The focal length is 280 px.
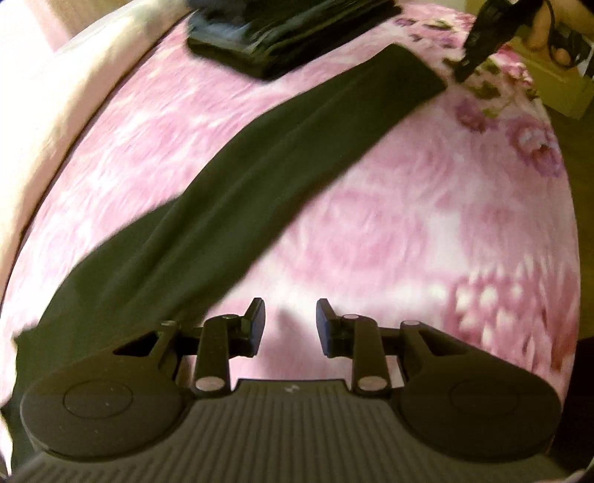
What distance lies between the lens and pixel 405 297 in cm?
17.3

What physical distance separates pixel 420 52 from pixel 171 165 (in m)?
0.326

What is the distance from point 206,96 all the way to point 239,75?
0.049 meters

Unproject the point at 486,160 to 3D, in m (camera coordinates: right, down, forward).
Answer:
(0.167, -0.074, 0.194)

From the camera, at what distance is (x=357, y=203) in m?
0.205

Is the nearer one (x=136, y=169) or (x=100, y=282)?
(x=100, y=282)

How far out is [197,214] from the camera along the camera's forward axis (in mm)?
217

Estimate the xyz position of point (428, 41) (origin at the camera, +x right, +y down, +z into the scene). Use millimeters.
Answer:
(178, -273, 267)

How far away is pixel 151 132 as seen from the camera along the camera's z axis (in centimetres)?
29.7

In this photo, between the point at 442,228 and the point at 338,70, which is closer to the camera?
the point at 442,228

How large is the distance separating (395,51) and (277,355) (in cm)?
33.5

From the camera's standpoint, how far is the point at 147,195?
0.839ft

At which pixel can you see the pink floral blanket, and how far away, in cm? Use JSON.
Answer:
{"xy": [389, 230], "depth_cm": 19.2}

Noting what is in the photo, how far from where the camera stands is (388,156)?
0.701 feet

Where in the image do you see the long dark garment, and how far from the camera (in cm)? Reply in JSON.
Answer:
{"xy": [237, 178], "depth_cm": 22.1}

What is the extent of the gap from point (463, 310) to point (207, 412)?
0.172m

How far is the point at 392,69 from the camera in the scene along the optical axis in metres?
0.243

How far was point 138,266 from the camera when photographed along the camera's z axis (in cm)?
20.9

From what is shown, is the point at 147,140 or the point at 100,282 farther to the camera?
the point at 147,140
